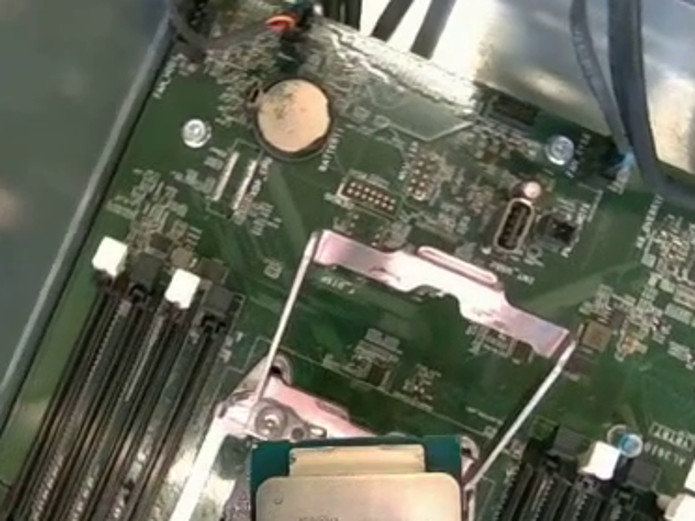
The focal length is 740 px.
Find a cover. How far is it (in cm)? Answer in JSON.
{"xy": [425, 273], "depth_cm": 20.5}
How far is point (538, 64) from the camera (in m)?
0.220
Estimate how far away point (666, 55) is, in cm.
21.9
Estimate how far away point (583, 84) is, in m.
0.220
